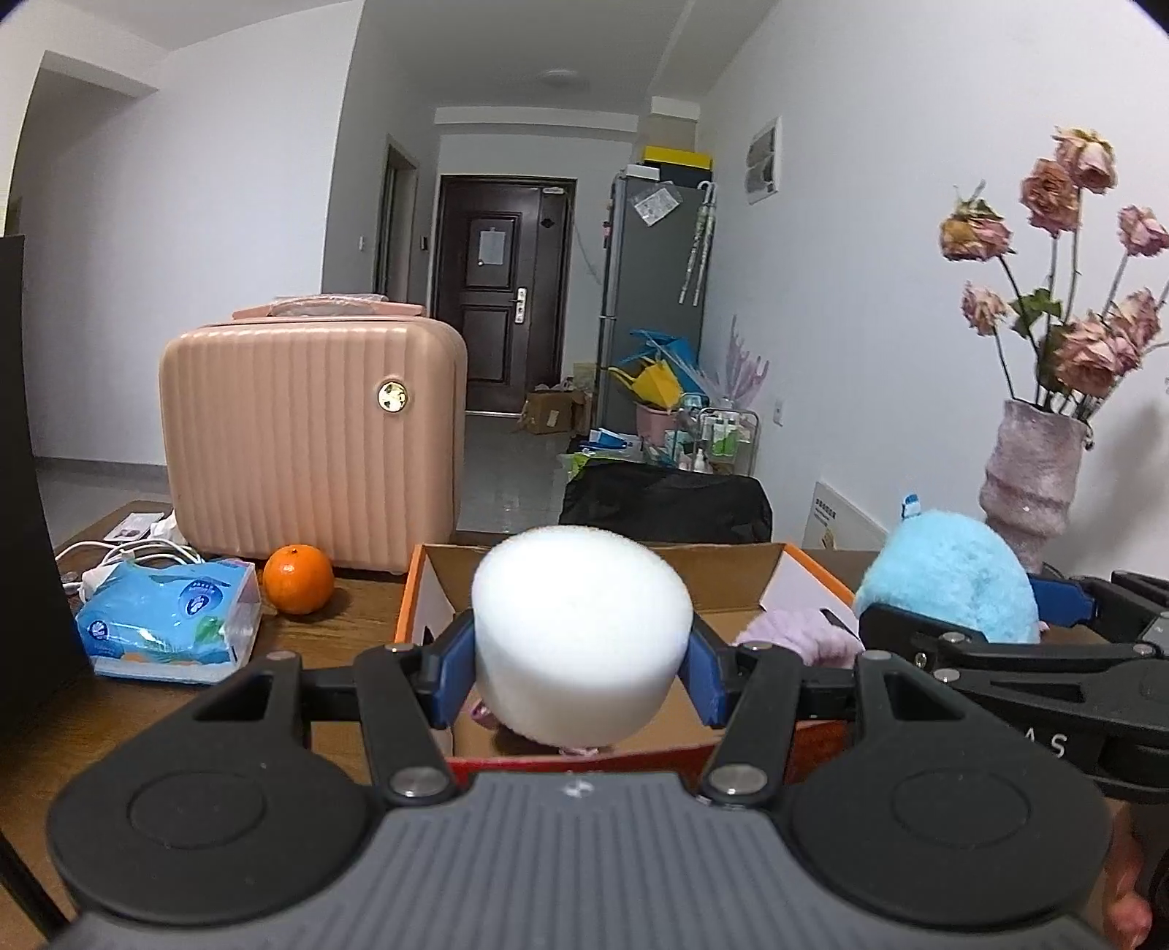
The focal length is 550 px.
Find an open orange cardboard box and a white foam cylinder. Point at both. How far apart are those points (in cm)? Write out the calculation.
Open orange cardboard box: at (739, 559), depth ~ 47.3 cm
White foam cylinder: at (580, 628), depth ~ 12.0 cm
Gap across the image ~ 14.5 cm
Depth gap = 47.3 - 12.0 = 35.3 cm
Total distance = sqrt(gap across the image**2 + depth gap**2) = sqrt(14.5**2 + 35.3**2) = 38.2 cm
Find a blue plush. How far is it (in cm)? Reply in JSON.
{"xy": [950, 576], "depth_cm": 15.8}
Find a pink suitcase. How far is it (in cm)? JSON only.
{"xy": [315, 438], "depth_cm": 43.6}
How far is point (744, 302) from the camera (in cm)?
224.9
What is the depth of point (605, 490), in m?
1.300
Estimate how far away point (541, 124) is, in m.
3.755
